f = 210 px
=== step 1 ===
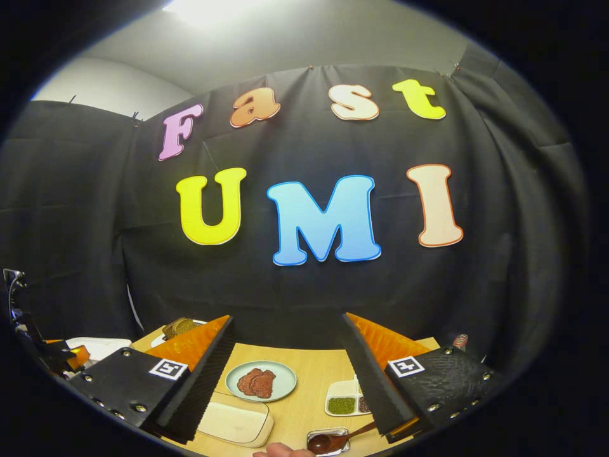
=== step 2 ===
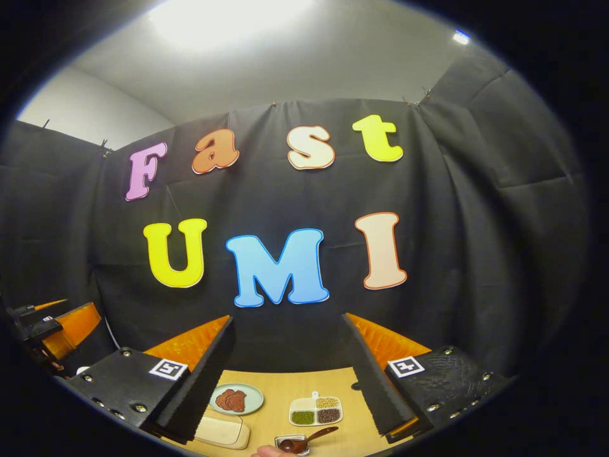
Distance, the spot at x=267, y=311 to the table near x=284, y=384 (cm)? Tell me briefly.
Somewhere around 34.3 centimetres.

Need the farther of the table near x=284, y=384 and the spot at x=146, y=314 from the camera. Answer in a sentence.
The spot at x=146, y=314 is more distant.

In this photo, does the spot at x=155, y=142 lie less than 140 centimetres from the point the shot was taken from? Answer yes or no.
Yes.

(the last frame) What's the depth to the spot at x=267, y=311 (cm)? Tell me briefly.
64.4 centimetres from the camera.

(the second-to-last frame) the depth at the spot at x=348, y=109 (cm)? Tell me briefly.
Roughly 62.0 centimetres from the viewpoint.

